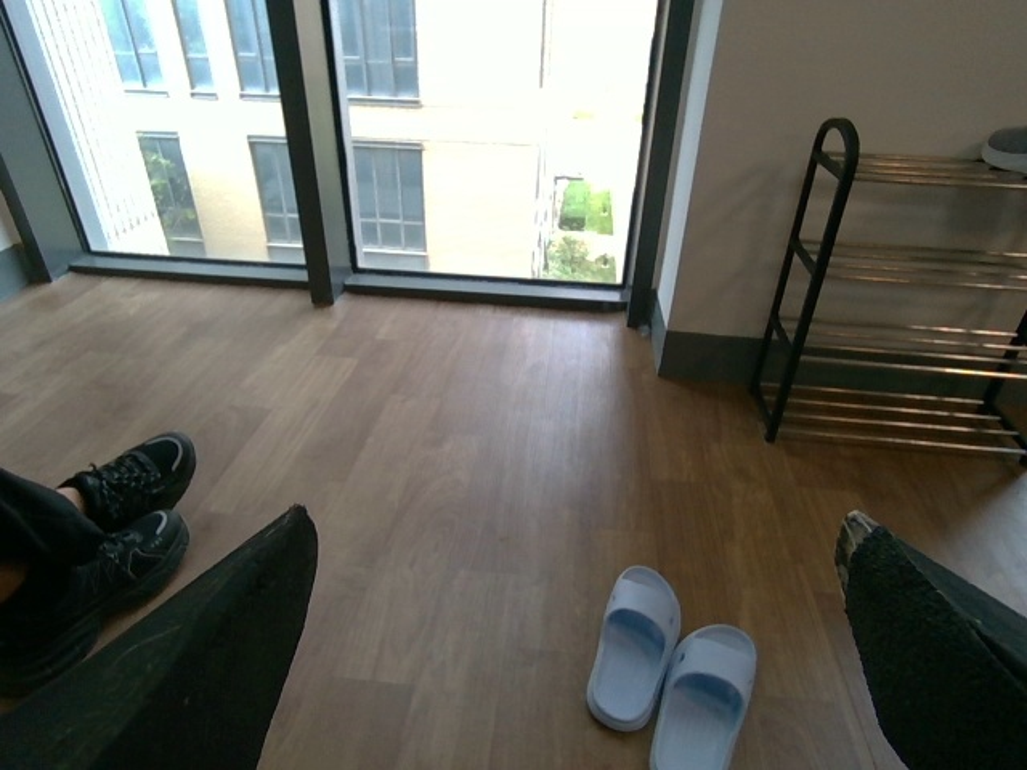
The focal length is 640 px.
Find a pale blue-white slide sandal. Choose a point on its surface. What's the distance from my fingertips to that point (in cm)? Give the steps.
Where the fingertips would meet: at (569, 528), depth ≈ 10.2 cm
Pale blue-white slide sandal: at (639, 632), depth ≈ 71.5 cm
Ahead = object depth − fingertip depth = 71.5 − 10.2 = 61.3 cm
Right of the fingertips ≈ 13.2 cm
Down from the fingertips ≈ 24.7 cm
Total distance = √(ahead² + right² + down²) = √(61.3² + 13.2² + 24.7²) = 67.4 cm
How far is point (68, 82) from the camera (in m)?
1.585
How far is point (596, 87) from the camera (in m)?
1.433
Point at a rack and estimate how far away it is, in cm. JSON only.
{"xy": [939, 424], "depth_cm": 108.3}
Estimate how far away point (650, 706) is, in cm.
64.8
